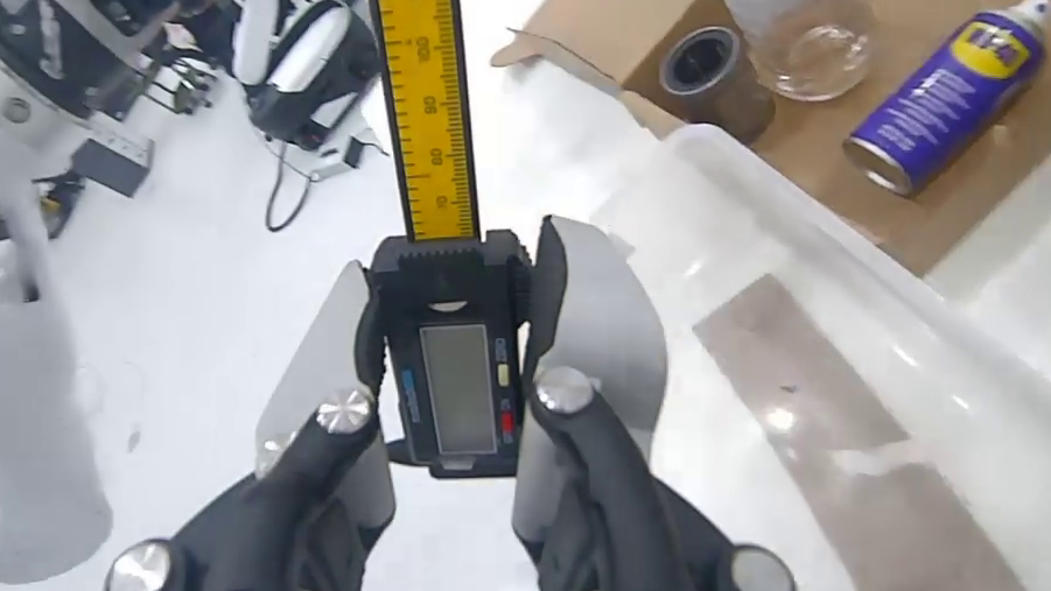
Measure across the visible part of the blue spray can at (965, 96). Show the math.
Physical size ≈ 4.6 cm
Edges: (928, 59), (992, 123)
Apparent size = √((992 - 928)² + (123 - 59)²) = 91 px
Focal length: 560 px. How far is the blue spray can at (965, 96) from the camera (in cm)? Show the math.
Depth = focal length · physical size / apparent size = 560 · 4.6 / 91 = 28.3 cm
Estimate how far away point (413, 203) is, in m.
0.120
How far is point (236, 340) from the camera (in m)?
2.520
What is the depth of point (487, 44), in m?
0.681
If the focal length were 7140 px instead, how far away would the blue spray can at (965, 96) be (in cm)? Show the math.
Depth = focal length · physical size / apparent size = 7140 · 4.6 / 91 = 360.9 cm
